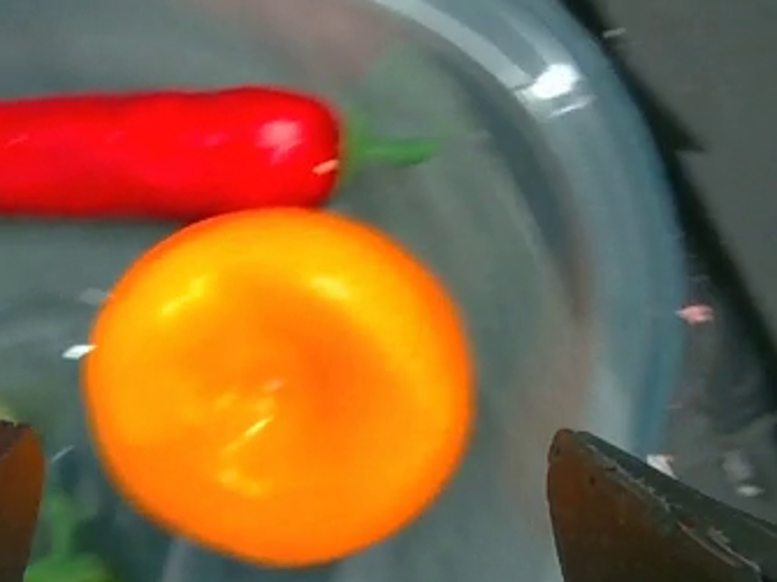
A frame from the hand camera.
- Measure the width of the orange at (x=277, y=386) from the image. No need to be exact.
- 82 millimeters
